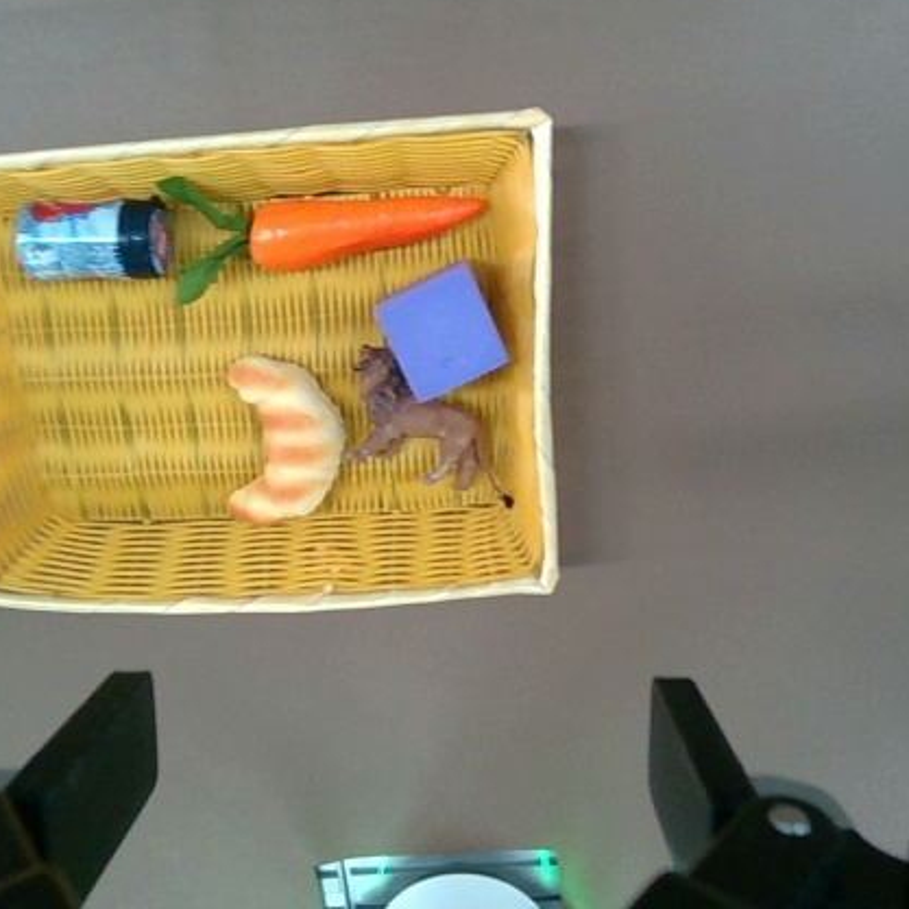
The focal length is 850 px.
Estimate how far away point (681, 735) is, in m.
0.126
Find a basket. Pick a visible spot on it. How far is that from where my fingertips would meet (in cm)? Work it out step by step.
Where the fingertips would meet: at (412, 696), depth ≈ 16.4 cm
Basket: at (92, 434), depth ≈ 57.9 cm
Forward = object depth - fingertip depth = 57.9 - 16.4 = 41.5 cm
Right of the fingertips ≈ -24.8 cm
Down from the fingertips ≈ -2.8 cm
Distance = √(forward² + right² + down²) = √(41.5² + (-24.8)² + (-2.8)²) = 48.4 cm
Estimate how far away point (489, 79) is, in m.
0.514
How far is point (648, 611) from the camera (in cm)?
60.8
